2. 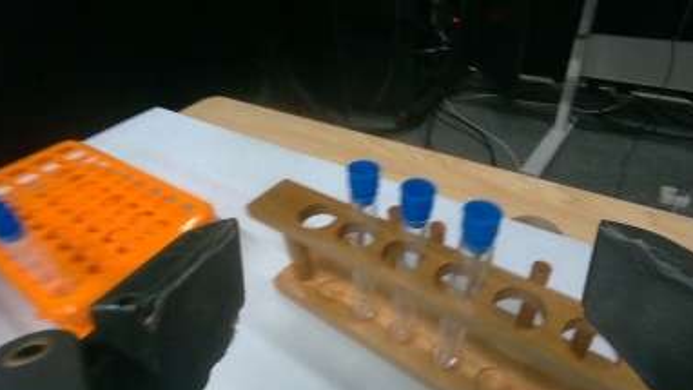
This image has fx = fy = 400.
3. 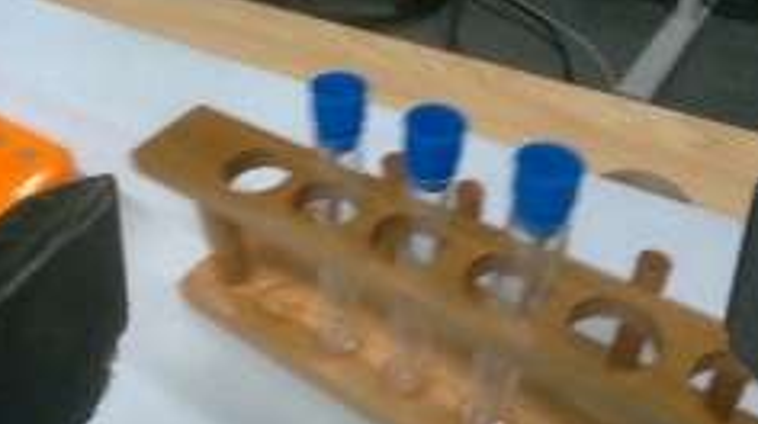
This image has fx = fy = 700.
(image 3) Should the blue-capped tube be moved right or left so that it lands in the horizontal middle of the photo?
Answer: left
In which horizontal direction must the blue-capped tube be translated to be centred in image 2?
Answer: left
